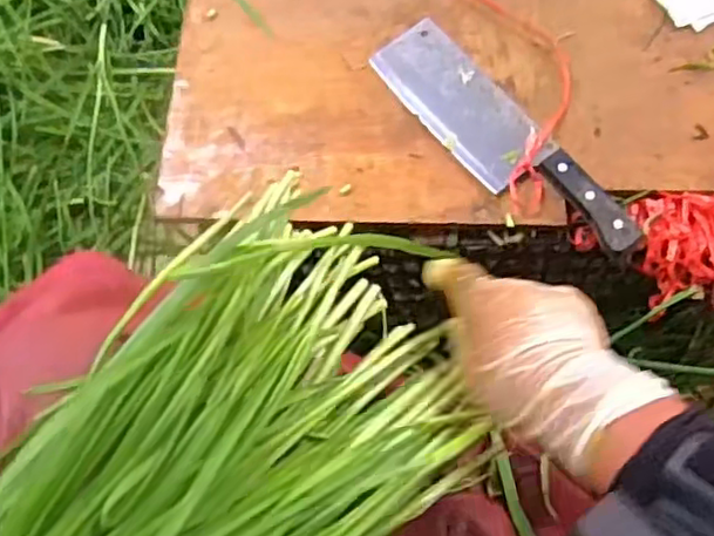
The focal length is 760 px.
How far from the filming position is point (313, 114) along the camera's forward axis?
2.148 ft

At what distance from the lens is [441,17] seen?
661mm

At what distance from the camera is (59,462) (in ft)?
1.225

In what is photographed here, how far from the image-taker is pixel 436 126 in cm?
62.7

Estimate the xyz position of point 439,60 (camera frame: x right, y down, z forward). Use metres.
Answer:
(0.071, -0.179, 0.645)

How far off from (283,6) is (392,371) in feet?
1.280

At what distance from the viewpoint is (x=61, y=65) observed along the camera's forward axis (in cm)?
98.2

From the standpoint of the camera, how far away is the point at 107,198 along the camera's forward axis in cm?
94.0

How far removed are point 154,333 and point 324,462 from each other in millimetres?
107

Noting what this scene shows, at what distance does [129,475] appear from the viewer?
0.367 m

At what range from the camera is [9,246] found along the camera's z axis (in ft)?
2.998

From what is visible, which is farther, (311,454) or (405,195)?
(405,195)

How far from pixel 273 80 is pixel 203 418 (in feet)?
1.213

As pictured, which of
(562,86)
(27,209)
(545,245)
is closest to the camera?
(562,86)

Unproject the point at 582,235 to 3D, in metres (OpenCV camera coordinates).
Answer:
(0.175, -0.025, 0.570)

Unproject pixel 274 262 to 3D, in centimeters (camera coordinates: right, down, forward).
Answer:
(-4.6, -0.4, 44.3)

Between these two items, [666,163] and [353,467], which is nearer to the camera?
[353,467]

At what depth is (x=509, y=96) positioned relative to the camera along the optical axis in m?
0.631

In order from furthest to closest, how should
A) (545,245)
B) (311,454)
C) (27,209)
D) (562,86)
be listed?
(27,209) > (545,245) > (562,86) > (311,454)

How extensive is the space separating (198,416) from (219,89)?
36.7 cm

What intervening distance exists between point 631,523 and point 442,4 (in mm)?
494

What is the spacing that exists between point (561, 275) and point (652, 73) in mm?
208

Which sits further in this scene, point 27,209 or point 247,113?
point 27,209
